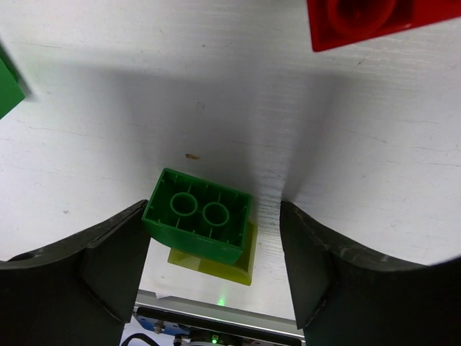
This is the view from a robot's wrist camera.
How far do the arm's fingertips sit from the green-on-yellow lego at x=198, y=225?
About 0.017 metres from the green-on-yellow lego at x=198, y=225.
